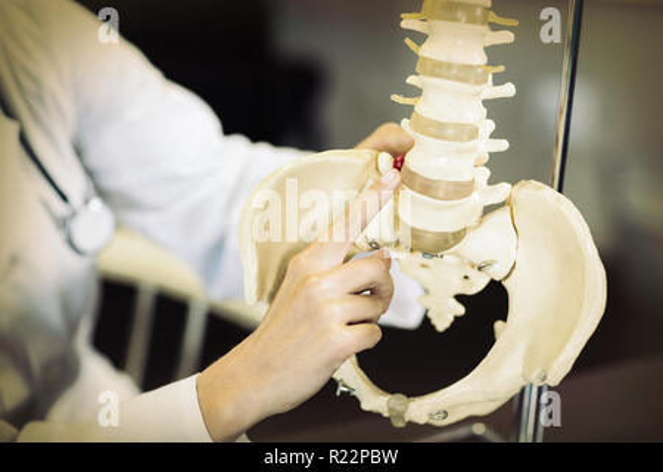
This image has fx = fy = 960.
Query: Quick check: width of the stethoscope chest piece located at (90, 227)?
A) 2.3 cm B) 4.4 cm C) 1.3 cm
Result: B) 4.4 cm
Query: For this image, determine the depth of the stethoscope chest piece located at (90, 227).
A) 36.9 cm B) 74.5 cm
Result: B) 74.5 cm
